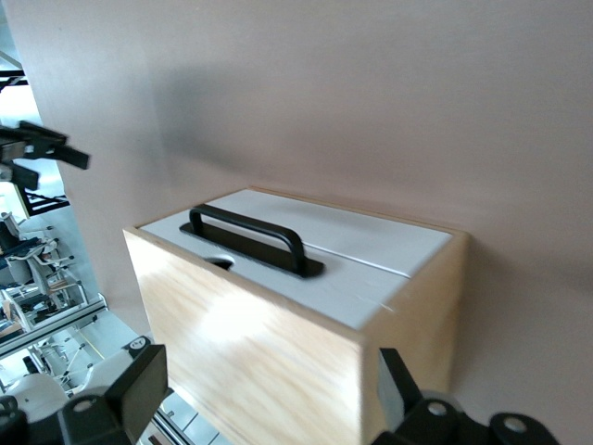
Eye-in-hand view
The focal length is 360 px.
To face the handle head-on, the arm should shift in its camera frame up.
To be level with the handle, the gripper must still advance 0.152m.
